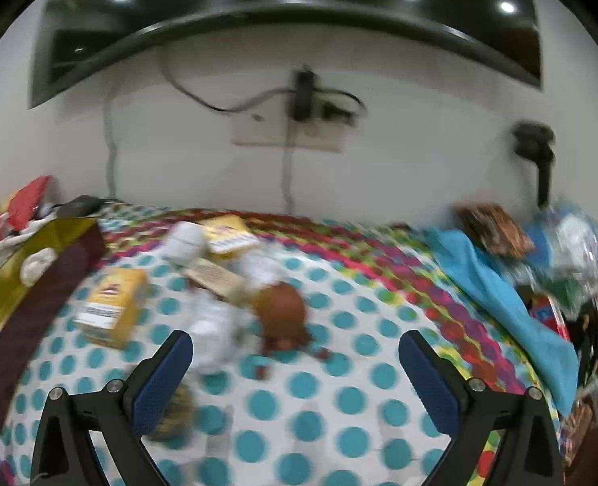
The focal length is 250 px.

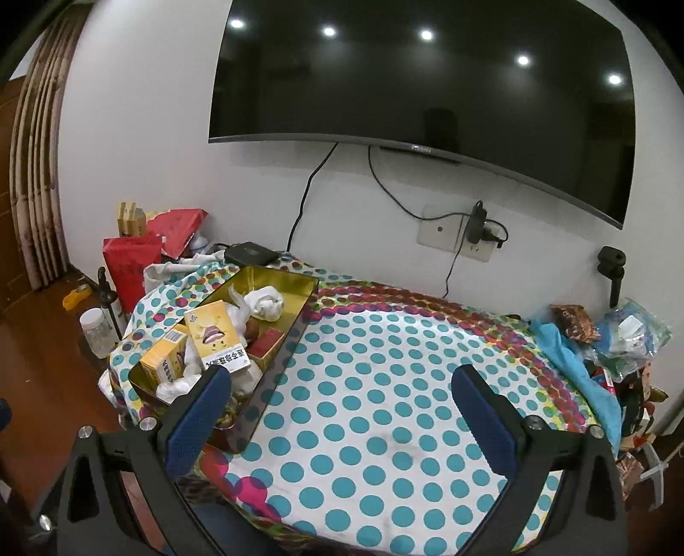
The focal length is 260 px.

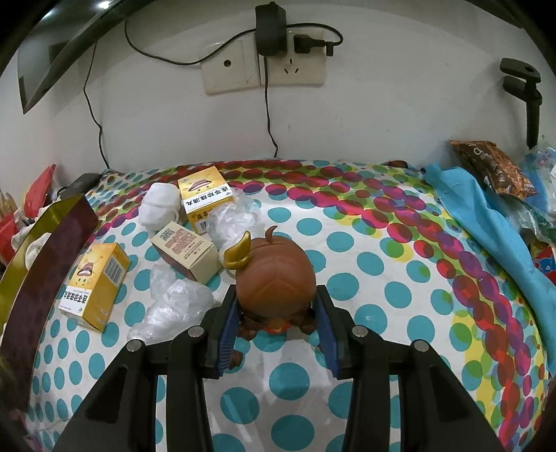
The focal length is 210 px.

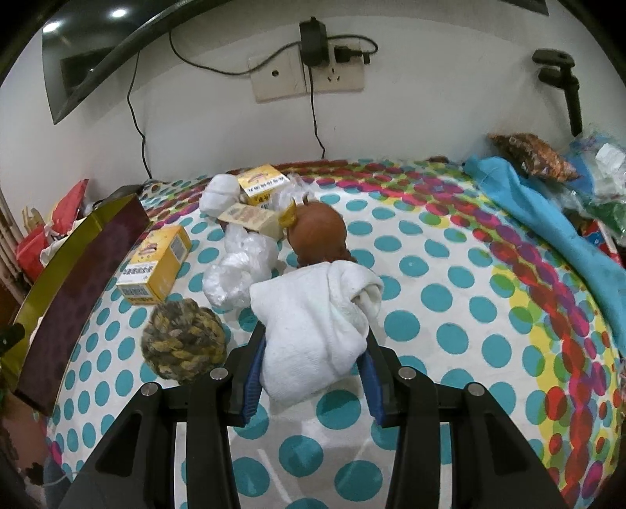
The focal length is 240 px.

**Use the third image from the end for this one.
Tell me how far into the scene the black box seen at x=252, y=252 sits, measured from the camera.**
Roughly 0.629 m.

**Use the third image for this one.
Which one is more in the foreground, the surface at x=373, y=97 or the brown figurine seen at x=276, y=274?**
The brown figurine seen at x=276, y=274.

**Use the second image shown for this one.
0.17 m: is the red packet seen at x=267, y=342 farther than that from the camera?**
Yes.

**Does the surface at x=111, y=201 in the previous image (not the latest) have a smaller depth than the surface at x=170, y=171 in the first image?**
Yes.

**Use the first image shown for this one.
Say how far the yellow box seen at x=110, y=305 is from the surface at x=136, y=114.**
Roughly 0.369 m.

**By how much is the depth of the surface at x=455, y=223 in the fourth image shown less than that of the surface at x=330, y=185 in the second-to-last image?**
0.036 m.

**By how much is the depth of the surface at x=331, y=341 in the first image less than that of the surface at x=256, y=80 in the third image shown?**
0.031 m.

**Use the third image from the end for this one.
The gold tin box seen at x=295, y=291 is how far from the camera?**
Roughly 0.510 m.

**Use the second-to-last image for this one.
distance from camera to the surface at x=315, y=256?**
Roughly 0.177 m.

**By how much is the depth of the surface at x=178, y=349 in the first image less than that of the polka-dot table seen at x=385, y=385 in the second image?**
0.261 m.

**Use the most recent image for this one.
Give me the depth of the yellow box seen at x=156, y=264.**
Roughly 0.187 m.

